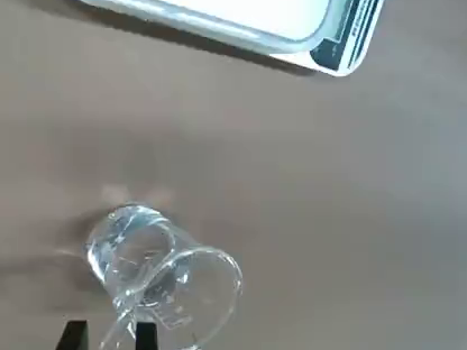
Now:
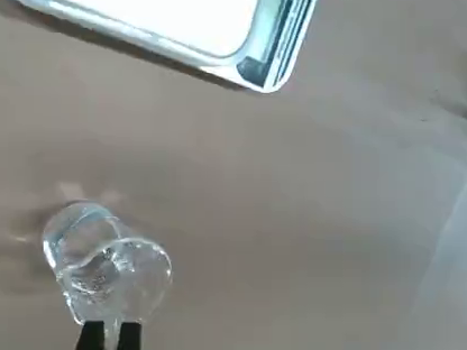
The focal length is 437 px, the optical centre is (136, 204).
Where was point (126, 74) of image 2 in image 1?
[187, 67]
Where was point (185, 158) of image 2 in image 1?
[252, 154]
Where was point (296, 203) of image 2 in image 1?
[370, 193]
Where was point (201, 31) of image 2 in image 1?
[273, 14]
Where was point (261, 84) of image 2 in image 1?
[335, 67]
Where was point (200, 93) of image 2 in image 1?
[266, 82]
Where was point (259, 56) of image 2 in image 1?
[334, 36]
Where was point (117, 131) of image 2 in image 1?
[179, 131]
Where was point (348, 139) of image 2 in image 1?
[426, 119]
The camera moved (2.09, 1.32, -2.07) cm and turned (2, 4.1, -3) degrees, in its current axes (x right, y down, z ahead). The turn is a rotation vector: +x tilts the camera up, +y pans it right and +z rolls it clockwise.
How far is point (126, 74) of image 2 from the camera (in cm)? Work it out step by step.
Match in image 1: (187, 67)
Lens distortion: small
With the camera's turn undone = (187, 67) rotated by (-2, -4.1, 3) degrees = (162, 86)
Shift in x = 162 - 126 = 36 px
Pixels from centre = 162 - 136 = 26 px
Depth = (focal length * move right - pixels from centre * move ahead) / shift = (437 * 2.09 - 26 * (-2.07)) / 36 = (913.33 - (-53.82)) / 36 = 967.15 / 36 = 26.9 cm
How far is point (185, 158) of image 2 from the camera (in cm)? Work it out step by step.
Match in image 1: (252, 154)
Lens distortion: small
With the camera's turn undone = (252, 154) rotated by (-2, -4.1, 3) degrees = (221, 175)
Shift in x = 221 - 185 = 36 px
Pixels from centre = 221 - 136 = 85 px
Depth = (focal length * move right - pixels from centre * move ahead) / shift = (437 * 2.09 - 85 * (-2.07)) / 36 = (913.33 - (-175.95)) / 36 = 1089.28 / 36 = 30.3 cm
